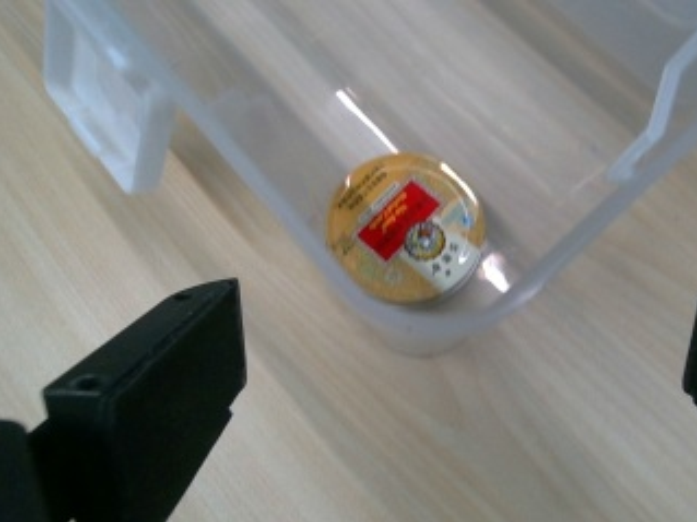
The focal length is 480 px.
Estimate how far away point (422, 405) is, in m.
0.21
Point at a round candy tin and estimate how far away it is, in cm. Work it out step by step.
Position in the image: (405, 221)
Edge pixels: (357, 171), (456, 287)
Apparent span = sqrt((456 - 357)^2 + (287 - 171)^2) = 153 px
Actual span ≈ 6.9 cm
Distance from the camera = focal length * actual span / apparent span = 480 * 6.9 / 153 = 21.6 cm
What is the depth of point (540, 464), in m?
0.21
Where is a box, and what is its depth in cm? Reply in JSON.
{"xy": [560, 95], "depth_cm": 26.4}
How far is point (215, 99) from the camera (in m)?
0.26
